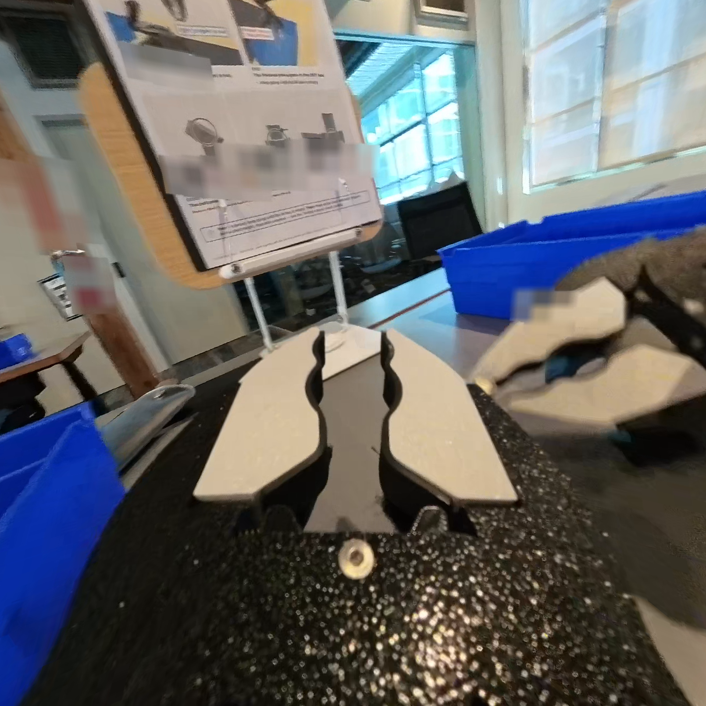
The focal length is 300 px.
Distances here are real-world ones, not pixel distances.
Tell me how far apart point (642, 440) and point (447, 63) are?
17.715ft

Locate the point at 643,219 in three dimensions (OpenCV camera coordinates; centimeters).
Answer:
(38.3, -17.6, 39.0)

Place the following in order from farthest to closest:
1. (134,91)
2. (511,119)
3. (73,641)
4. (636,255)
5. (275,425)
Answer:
1. (511,119)
2. (134,91)
3. (636,255)
4. (275,425)
5. (73,641)

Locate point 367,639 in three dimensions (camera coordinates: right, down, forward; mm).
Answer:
(2, 40, 41)

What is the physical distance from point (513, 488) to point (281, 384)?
0.220ft

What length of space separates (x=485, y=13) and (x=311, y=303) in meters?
3.615

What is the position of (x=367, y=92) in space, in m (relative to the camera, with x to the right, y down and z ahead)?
(0.231, -4.036, 4.589)

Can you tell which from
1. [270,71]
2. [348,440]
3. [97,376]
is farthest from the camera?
[97,376]

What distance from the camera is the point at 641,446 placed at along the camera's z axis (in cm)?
18.6

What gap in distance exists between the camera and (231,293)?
144.34 inches

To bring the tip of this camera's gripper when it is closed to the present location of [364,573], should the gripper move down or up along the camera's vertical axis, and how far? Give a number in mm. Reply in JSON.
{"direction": "down", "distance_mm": 48}

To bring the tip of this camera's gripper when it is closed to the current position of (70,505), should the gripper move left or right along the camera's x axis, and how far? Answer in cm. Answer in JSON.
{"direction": "left", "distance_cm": 14.8}

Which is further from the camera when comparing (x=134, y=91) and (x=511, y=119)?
(x=511, y=119)

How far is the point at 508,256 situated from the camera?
0.355m

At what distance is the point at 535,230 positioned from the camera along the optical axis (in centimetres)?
50.9

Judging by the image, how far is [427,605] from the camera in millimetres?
45

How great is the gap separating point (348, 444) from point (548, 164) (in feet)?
15.414

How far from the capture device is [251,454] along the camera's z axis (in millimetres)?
71

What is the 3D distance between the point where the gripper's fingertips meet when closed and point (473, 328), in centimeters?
31.9

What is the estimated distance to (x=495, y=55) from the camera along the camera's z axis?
11.063 feet

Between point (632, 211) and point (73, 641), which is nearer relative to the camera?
point (73, 641)

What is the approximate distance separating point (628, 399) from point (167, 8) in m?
0.535

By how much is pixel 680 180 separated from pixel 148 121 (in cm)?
188.6

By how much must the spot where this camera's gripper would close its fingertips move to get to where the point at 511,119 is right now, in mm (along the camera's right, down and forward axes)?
(1925, -2828, 3458)

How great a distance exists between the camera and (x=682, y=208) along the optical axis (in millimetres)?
358

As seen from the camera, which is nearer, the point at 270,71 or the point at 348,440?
the point at 348,440

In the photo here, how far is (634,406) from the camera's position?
12.5cm
